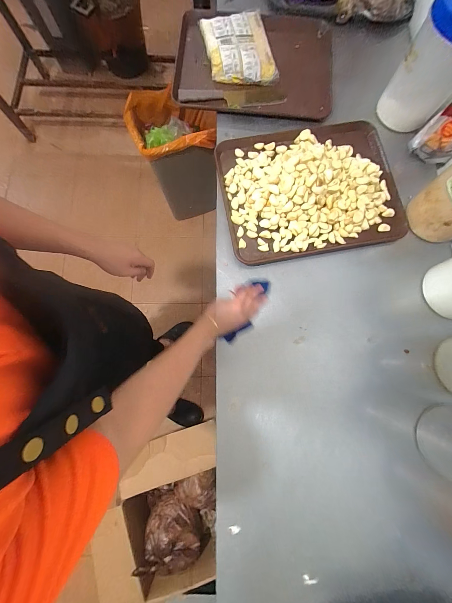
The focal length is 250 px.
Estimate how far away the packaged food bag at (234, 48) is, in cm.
70.0
